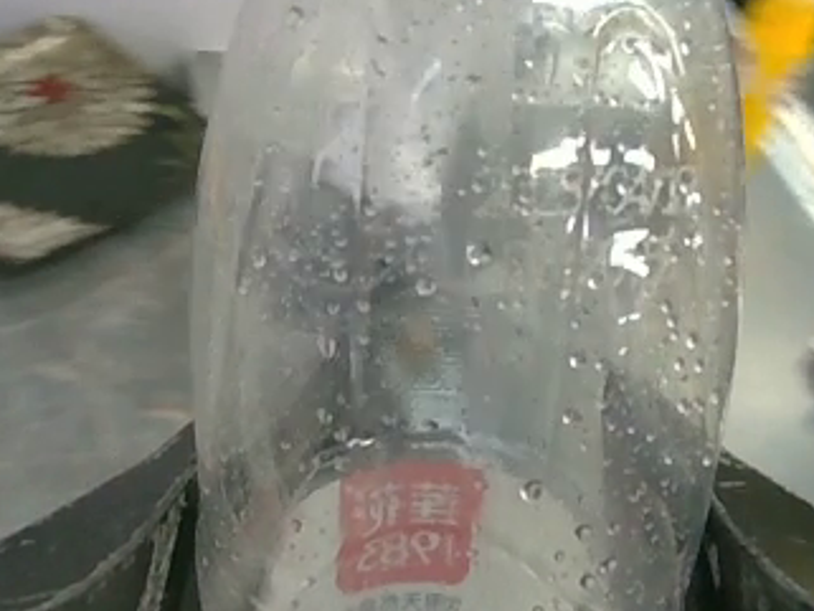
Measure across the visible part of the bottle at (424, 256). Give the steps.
Real span ≈ 4.9 cm
Opposite edges: (196, 256), (736, 256)
Apparent span = 736 − 196 = 540 px
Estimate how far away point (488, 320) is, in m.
0.079
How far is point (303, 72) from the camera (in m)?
0.081
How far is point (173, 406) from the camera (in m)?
0.574
